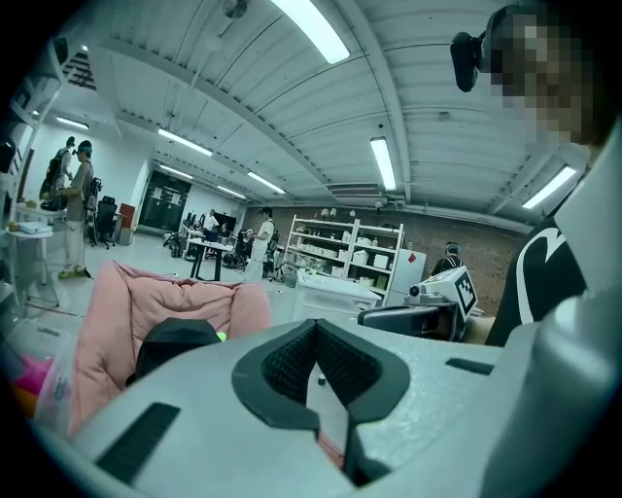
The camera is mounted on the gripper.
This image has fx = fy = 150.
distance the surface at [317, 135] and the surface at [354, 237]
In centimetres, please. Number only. 230.9
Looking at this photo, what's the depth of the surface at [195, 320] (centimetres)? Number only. 30.2
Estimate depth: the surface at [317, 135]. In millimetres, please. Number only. 2192
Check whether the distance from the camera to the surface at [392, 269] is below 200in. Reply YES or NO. YES
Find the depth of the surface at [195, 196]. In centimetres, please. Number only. 497.9
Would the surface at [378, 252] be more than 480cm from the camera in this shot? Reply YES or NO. NO
